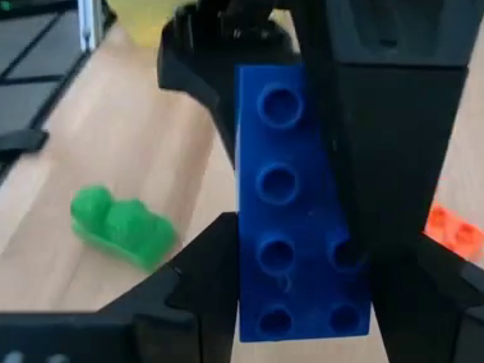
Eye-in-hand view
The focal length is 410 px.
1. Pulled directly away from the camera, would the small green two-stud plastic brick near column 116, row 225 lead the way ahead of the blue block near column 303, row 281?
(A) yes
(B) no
A
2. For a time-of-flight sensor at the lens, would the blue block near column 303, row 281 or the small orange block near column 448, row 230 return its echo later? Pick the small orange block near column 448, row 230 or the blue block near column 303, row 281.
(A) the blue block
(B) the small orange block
B
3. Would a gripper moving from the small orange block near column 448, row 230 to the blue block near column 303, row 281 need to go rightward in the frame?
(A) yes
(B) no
B
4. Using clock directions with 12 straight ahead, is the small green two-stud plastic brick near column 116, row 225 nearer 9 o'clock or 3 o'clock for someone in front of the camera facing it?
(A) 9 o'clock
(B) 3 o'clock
B
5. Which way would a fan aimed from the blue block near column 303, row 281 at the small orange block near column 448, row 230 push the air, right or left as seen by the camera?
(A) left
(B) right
B
